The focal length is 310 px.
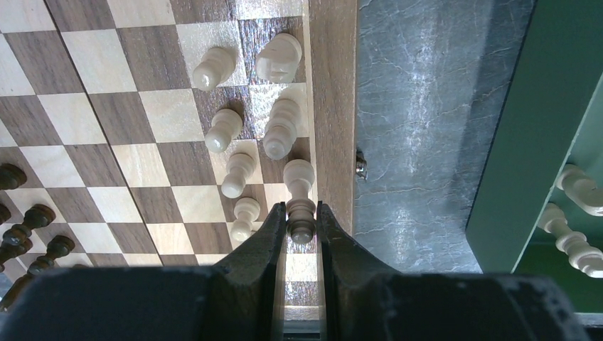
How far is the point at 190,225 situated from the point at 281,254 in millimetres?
142

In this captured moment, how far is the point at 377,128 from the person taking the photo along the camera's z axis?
0.194 meters

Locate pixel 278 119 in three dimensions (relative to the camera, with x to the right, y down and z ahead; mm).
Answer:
(-13, -24, 141)

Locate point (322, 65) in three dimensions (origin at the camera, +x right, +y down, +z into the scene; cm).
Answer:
(0.8, -5.2, 15.1)

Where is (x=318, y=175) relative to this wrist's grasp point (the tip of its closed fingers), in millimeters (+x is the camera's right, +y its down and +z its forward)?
(9, -16, 36)

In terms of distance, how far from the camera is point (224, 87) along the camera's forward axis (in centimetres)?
15.9

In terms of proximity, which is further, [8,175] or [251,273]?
[8,175]

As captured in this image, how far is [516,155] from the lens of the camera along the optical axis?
167 millimetres

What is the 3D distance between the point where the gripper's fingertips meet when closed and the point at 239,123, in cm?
5.8

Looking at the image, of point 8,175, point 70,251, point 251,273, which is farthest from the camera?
point 70,251

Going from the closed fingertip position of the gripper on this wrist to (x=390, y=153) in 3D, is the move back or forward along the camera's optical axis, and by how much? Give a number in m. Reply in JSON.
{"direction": "forward", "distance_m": 0.054}

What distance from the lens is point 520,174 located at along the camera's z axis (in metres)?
0.163

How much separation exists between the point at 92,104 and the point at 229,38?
0.289 feet

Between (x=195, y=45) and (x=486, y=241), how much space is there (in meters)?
0.209

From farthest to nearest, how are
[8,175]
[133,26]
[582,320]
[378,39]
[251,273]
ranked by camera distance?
[582,320]
[8,175]
[378,39]
[133,26]
[251,273]

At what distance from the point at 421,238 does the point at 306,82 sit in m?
0.158

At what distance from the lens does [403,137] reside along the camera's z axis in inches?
7.72

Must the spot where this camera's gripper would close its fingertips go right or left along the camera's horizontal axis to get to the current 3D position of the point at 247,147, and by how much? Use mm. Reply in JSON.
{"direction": "left", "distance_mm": 32}

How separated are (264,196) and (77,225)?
0.461ft

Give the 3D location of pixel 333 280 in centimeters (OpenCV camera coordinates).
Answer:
(0.5, 2.2, 6.2)

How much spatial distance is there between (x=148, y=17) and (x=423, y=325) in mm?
166

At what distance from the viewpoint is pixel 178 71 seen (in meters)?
0.155

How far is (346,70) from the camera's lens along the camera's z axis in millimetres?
152

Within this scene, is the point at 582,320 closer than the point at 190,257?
No

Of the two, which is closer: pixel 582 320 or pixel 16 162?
pixel 16 162

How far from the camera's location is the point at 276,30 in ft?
0.470

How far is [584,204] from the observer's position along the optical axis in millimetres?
178
